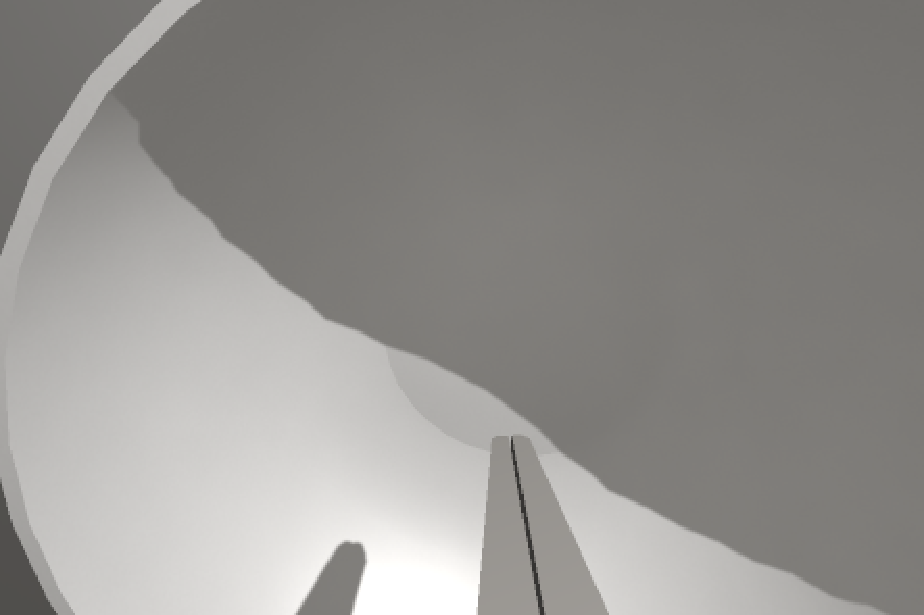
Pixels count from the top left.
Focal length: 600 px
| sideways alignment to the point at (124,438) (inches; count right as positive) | -3 |
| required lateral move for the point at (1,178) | left |
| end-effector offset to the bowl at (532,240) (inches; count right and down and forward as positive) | [+0, -1, +2] |
